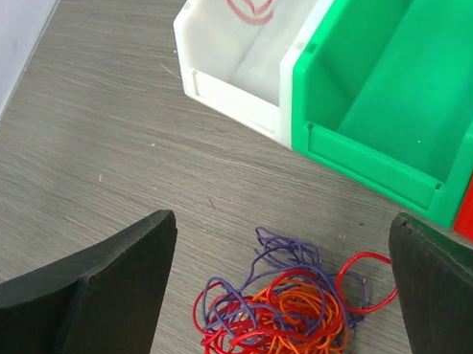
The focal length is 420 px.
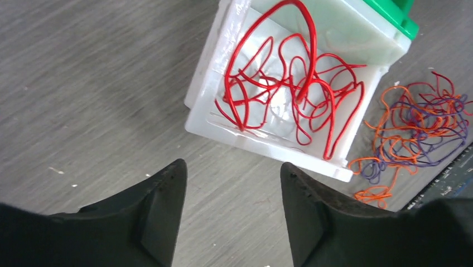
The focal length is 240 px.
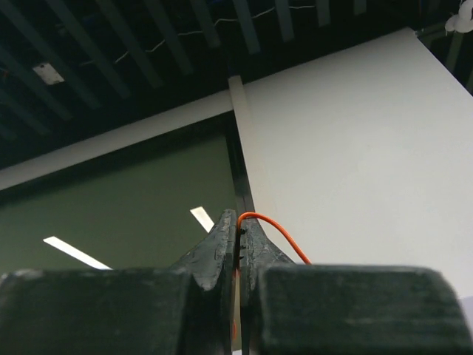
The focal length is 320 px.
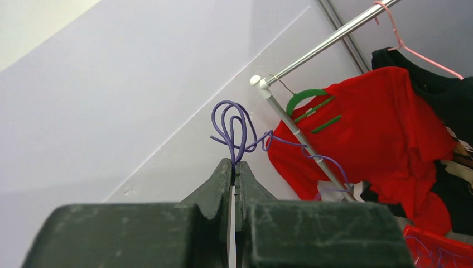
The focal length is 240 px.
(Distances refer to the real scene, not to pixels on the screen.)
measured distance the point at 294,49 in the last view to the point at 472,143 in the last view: 51.1 cm.
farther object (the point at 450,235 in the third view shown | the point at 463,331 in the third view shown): The point at 450,235 in the third view shown.
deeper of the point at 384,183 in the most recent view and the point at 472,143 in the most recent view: The point at 384,183 in the most recent view.
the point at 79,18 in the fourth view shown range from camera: 55.5 cm.
